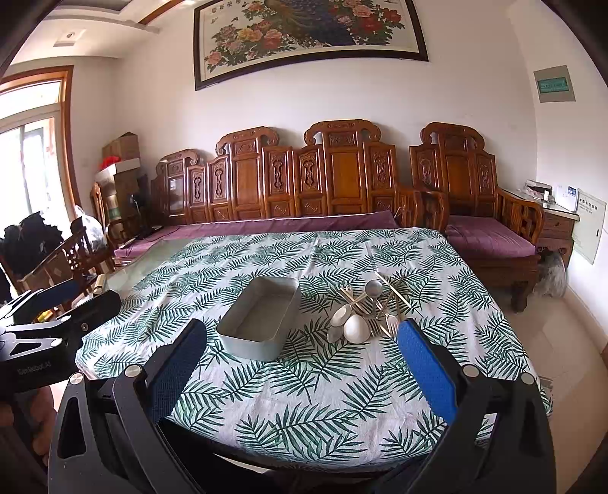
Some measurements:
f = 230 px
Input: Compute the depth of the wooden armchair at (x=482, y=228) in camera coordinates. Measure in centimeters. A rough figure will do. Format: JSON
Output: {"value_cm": 106}
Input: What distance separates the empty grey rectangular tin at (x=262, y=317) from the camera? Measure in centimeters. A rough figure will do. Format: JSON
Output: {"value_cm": 51}
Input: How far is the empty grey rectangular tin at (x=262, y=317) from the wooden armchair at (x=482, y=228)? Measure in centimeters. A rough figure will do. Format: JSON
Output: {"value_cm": 129}
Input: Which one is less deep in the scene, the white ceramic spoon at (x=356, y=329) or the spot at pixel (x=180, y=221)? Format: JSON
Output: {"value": "white ceramic spoon at (x=356, y=329)"}
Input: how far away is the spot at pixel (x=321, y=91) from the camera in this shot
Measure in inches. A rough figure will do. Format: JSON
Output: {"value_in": 53}
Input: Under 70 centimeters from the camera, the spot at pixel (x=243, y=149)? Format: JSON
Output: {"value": false}
